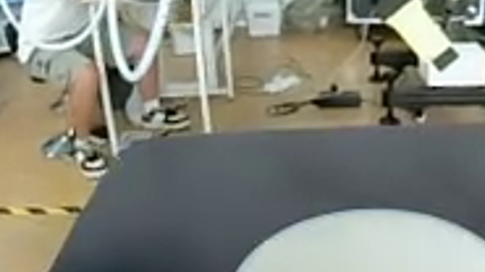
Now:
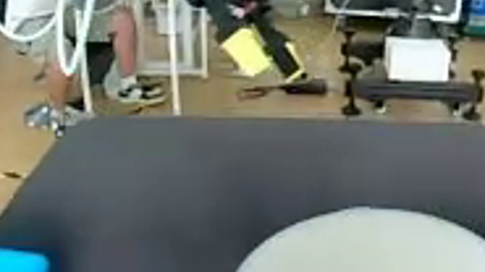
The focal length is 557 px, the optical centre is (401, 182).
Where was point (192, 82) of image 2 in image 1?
[219, 101]
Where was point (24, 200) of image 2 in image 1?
[80, 244]
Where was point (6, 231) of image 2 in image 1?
out of view
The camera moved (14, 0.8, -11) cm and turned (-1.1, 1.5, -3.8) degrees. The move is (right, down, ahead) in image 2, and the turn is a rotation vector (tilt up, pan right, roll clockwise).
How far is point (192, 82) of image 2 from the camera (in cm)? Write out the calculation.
Match in image 1: (219, 101)
Lens distortion: too large to triangulate
Depth by eye ≈ 286.6 cm
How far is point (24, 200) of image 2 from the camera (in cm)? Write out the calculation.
Match in image 1: (80, 244)
Lens distortion: too large to triangulate
Depth by eye ≈ 56.5 cm
